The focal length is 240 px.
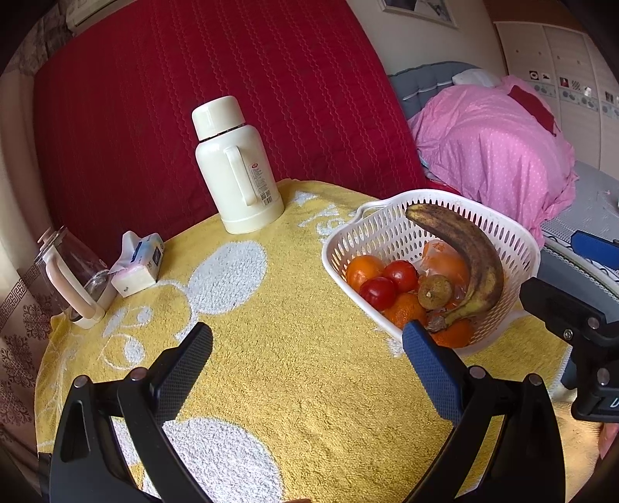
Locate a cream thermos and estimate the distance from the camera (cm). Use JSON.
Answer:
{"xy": [236, 170], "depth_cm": 32.8}

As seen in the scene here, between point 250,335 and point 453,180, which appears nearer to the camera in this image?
point 250,335

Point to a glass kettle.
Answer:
[71,274]

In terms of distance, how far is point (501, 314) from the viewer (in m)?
0.127

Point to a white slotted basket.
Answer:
(514, 240)

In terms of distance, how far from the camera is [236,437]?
14.8 cm

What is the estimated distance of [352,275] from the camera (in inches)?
7.90

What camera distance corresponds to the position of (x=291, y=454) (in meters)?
0.130

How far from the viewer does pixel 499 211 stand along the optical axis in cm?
73.5

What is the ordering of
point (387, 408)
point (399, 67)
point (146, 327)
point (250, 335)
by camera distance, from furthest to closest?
point (399, 67), point (146, 327), point (250, 335), point (387, 408)

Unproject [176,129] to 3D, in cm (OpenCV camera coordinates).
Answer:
(-50.3, -48.6, 72.4)

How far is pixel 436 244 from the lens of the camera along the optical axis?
0.197m

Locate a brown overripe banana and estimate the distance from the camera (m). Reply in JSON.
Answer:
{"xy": [472, 251], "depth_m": 0.158}

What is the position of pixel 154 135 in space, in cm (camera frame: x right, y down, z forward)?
(-59.3, -46.6, 69.6)

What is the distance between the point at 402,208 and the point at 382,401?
0.193 meters

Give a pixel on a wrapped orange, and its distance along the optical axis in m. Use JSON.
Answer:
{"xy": [445, 263], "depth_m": 0.179}

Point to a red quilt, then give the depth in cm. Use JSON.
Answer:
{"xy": [193, 77], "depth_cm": 67.7}

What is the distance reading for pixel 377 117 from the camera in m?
0.937

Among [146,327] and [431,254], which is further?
[146,327]

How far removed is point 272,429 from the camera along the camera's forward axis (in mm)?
151

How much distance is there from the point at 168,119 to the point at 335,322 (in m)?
0.949

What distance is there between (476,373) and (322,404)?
0.438 feet

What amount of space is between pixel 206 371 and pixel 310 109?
98.1 centimetres
